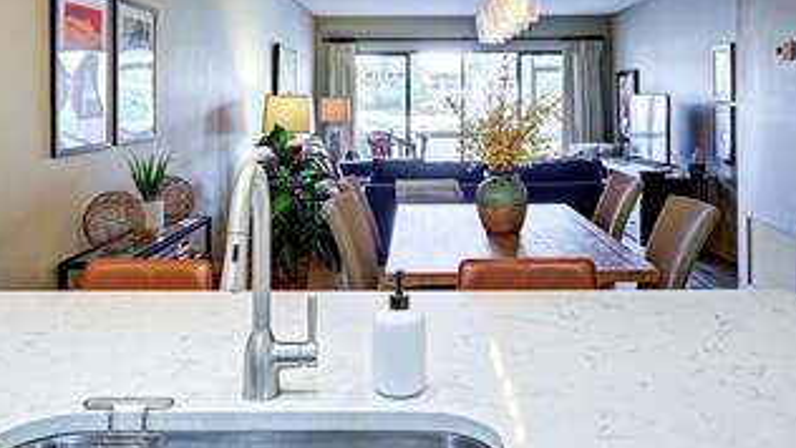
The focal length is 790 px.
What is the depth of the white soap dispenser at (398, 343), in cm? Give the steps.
Edges: (399, 270), (398, 399)
Actual size ≈ 19.3 cm
Size in the image = √((399 − 398)² + (399 − 270)²) = 129 px
Depth = focal length × actual size ÷ size in the image = 790 × 19.3 ÷ 129 = 118.2 cm
